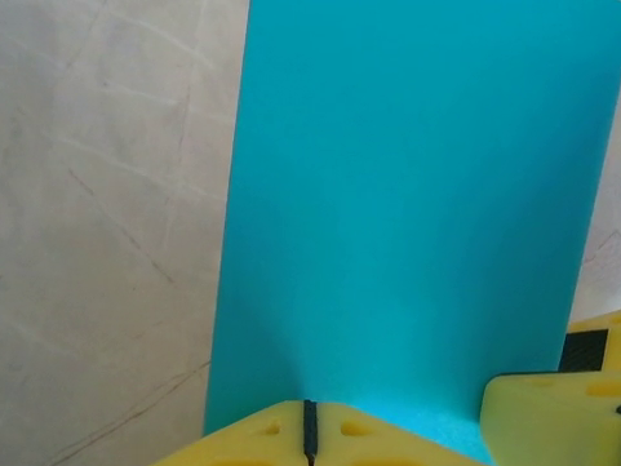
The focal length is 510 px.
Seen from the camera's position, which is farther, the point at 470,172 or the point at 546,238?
the point at 546,238

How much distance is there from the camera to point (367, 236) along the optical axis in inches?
3.82

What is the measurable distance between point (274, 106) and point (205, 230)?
22mm

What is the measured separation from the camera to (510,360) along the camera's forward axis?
130mm

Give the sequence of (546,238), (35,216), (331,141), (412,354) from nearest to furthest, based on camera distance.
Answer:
(35,216) < (331,141) < (412,354) < (546,238)

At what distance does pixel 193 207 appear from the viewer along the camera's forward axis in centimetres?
7.6

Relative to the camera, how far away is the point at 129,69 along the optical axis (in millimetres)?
67

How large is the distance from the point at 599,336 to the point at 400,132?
0.09 meters

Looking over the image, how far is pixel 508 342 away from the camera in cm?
12.9

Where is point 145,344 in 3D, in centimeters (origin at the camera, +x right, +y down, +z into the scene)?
(-2.5, 1.7, 7.7)

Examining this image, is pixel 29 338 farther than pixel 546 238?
No

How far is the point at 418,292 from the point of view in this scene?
108 millimetres

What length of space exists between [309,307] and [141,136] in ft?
0.14

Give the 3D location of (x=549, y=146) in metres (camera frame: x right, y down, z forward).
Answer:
(0.060, -0.022, 0.128)

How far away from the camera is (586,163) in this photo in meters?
0.14

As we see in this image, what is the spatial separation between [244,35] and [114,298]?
43mm

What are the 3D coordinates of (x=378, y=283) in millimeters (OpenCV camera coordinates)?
(14, 10, 101)

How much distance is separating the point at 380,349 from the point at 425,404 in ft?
0.07

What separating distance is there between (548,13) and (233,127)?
83mm

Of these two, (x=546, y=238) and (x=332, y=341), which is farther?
(x=546, y=238)

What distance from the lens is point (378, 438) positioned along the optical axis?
74 mm

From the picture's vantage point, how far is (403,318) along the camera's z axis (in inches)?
4.19

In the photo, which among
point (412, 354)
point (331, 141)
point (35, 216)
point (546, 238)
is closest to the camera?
point (35, 216)
